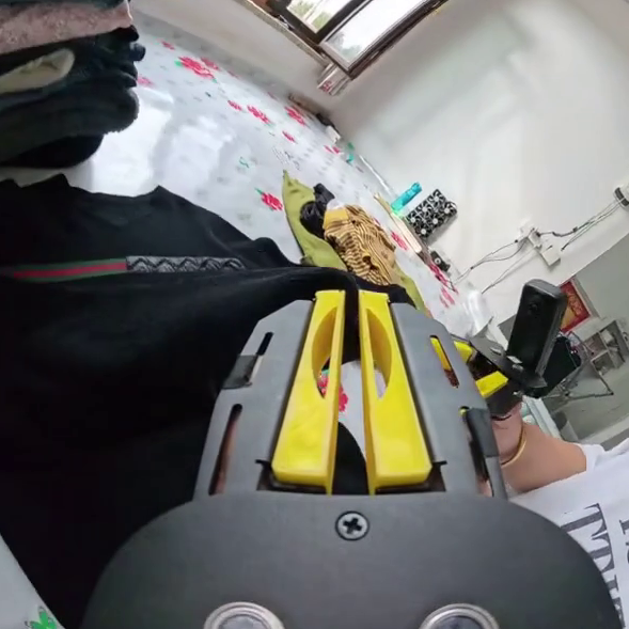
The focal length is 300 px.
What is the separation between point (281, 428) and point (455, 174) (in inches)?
70.51

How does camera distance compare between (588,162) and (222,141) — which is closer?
(222,141)

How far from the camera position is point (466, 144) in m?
1.36

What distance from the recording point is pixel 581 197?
1.05m

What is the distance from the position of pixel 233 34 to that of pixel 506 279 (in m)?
1.96

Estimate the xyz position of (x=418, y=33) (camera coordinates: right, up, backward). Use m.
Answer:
(0.578, 1.730, -1.254)

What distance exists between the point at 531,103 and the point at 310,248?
156.5 cm

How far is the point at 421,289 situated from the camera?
1141 millimetres

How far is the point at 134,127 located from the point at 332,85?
1.44m

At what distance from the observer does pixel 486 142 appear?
1293 millimetres

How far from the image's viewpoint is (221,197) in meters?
0.60

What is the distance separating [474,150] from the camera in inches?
52.91

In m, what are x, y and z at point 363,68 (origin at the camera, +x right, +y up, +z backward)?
(0.222, 1.313, -1.255)

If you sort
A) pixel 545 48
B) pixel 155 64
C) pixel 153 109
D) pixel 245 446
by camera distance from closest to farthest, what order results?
pixel 245 446 < pixel 153 109 < pixel 155 64 < pixel 545 48

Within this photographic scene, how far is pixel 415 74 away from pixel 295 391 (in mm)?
2068

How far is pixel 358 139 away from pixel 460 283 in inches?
45.11

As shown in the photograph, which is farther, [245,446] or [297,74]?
[297,74]

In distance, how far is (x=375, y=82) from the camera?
60.75 inches

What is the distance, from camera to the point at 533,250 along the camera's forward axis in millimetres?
1286

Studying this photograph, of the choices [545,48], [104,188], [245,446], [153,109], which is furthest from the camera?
[545,48]

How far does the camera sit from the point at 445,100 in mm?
1352

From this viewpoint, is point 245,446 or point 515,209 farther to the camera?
point 515,209

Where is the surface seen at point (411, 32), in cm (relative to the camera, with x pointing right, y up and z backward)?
(53.2, 171.6, -124.5)
